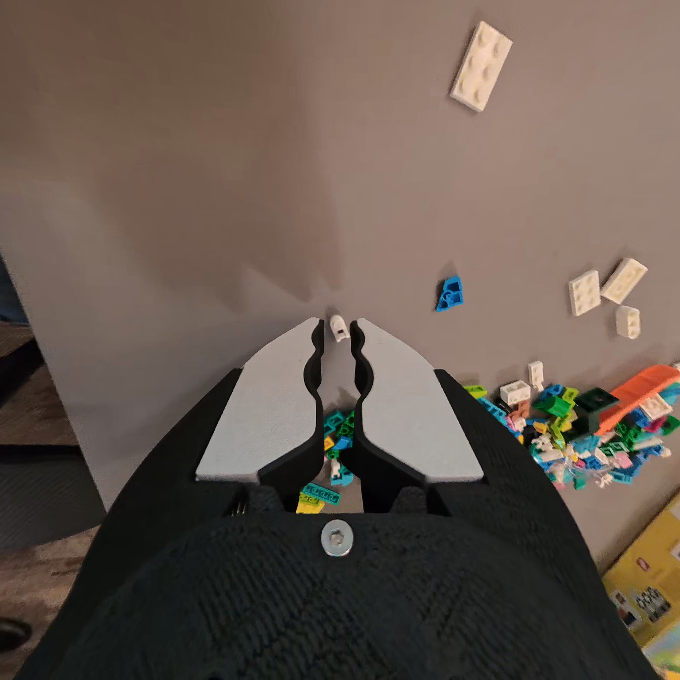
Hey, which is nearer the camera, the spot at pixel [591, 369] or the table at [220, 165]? the table at [220, 165]
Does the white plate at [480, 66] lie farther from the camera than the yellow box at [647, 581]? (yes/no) no
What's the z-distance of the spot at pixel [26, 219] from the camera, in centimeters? 11.6 cm
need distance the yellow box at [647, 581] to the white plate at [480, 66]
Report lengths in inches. 20.4 in
